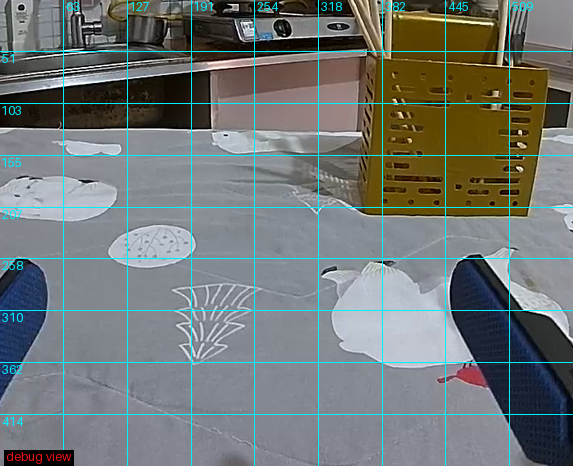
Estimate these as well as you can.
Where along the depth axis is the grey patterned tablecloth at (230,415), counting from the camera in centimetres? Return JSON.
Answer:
{"value_cm": 21.5}
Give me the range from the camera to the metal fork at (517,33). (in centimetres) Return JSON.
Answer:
{"value_cm": 39.6}
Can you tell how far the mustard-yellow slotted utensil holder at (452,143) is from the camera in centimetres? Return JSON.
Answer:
{"value_cm": 37.9}
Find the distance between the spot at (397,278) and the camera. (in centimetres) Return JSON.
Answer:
{"value_cm": 32.1}
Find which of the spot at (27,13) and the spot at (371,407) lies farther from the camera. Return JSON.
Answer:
{"value": "spot at (27,13)"}
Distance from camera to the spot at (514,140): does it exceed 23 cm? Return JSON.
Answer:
{"value": true}
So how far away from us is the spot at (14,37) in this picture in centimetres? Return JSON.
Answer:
{"value_cm": 123.0}
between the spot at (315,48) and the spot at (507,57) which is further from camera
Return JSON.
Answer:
{"value": "spot at (315,48)"}
